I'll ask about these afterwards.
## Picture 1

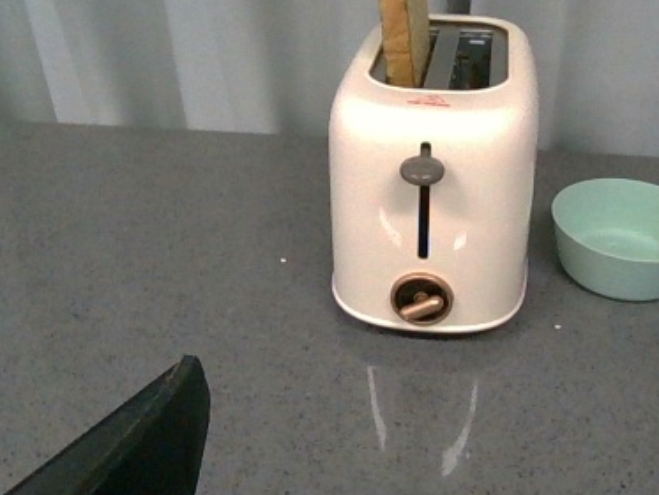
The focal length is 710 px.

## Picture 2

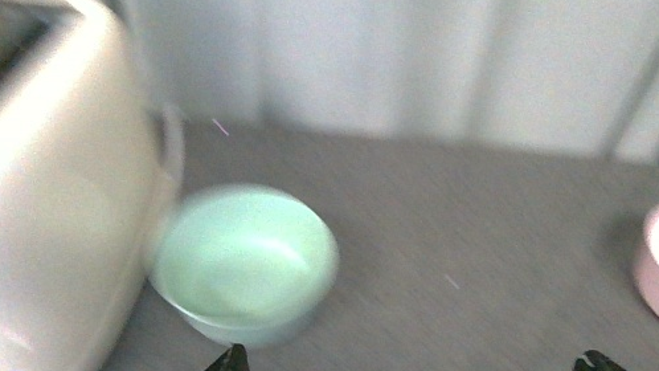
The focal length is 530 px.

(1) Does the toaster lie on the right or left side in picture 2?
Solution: Left.
